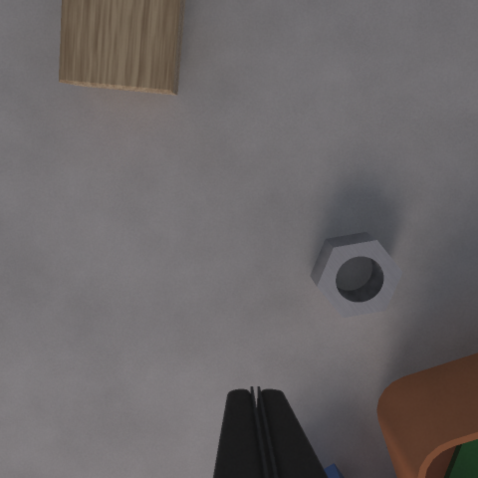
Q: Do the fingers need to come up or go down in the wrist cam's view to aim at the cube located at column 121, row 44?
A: Up.
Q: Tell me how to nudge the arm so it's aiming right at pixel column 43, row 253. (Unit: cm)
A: 8.6 cm to the left, then 0.4 cm up.
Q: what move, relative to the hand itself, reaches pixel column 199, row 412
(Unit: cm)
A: 1.4 cm to the left, then 7.6 cm down, then 13.9 cm forward.
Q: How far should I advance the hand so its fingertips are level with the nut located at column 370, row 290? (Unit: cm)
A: 12.8 cm.
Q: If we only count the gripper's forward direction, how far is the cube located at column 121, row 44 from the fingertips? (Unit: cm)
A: 9.2 cm.
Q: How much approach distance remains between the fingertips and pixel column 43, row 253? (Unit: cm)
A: 13.6 cm.
